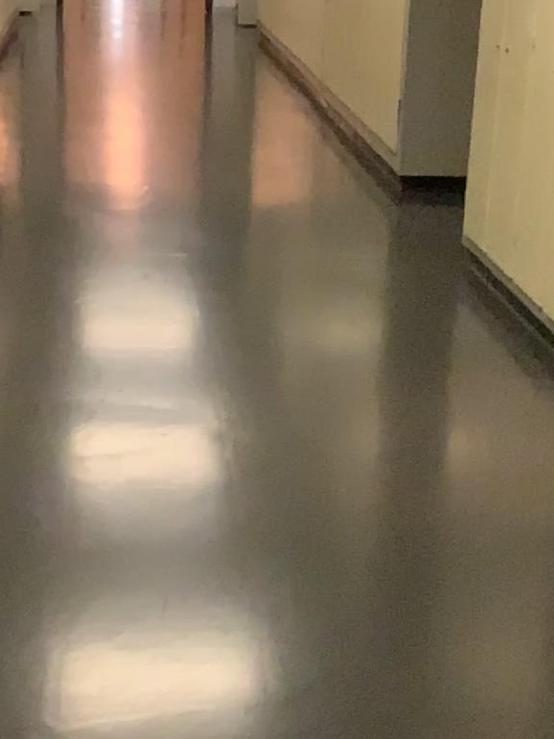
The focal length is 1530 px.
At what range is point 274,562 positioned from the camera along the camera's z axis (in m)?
3.40

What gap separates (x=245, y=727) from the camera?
274cm

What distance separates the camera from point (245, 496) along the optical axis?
3.74 meters

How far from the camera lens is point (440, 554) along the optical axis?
3.46 metres

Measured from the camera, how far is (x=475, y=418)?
14.2ft
